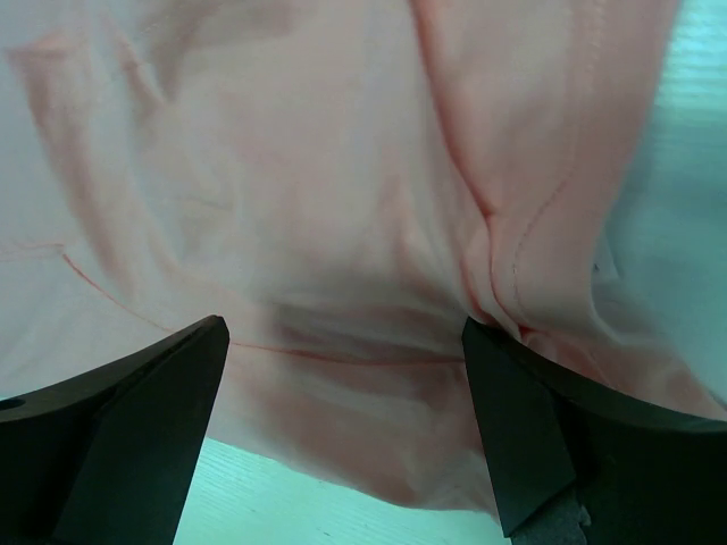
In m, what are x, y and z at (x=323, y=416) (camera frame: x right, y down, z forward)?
(-0.017, 0.056, 0.182)

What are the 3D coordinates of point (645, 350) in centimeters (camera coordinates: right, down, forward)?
(8.2, 2.1, 12.7)

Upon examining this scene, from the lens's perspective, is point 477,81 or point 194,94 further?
point 194,94

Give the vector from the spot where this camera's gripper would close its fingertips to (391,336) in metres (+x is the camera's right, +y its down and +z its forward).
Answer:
(0.016, 0.004, 0.011)

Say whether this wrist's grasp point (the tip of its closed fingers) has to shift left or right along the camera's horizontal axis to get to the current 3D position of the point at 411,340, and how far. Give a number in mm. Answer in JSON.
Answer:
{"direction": "right", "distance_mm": 23}

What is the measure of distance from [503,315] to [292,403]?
9.9 centimetres

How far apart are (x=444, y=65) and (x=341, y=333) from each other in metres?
0.097

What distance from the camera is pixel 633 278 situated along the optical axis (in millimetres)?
128

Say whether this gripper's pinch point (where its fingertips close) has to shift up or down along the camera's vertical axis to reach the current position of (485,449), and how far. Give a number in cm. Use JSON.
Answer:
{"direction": "down", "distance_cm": 3.2}

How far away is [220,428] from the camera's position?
20.7 cm

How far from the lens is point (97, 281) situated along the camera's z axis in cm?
22.1

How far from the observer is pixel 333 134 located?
5.90 inches

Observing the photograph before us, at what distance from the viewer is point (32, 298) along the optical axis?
0.245 m

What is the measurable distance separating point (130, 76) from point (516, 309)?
0.179 m

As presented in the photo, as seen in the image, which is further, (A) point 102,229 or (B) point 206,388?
(A) point 102,229

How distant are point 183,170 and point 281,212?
5.2 cm

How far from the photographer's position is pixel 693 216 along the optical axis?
0.387ft

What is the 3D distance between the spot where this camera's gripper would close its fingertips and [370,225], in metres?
0.036

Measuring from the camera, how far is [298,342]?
0.584 ft

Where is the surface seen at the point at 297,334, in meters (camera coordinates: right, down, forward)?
(-0.026, 0.022, 0.176)

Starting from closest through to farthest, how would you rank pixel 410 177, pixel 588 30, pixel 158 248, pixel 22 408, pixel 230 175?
pixel 22 408
pixel 588 30
pixel 410 177
pixel 230 175
pixel 158 248

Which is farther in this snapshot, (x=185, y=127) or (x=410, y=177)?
(x=185, y=127)

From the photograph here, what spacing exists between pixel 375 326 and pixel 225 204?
0.250ft

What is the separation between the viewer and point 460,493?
0.170 meters

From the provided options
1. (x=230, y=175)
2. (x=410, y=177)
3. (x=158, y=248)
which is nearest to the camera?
(x=410, y=177)

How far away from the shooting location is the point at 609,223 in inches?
5.00

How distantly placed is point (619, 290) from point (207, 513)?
9.61 inches
